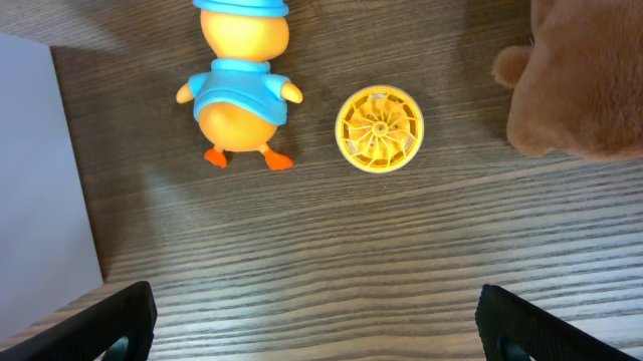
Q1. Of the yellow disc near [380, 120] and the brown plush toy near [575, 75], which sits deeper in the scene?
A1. The yellow disc.

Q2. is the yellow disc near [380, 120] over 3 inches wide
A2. No.

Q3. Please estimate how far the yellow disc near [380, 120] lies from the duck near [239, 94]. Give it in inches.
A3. About 3 inches.

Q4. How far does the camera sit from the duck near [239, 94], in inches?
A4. About 7 inches.

